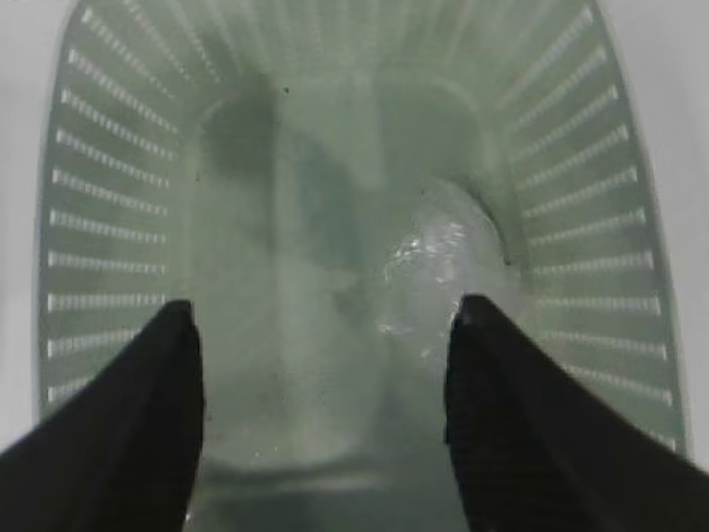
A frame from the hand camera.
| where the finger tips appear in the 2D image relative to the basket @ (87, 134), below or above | Below. |
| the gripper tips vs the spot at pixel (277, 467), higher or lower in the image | Higher. |
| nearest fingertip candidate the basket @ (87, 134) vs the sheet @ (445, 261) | The basket. |
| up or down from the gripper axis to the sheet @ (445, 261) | Down. |
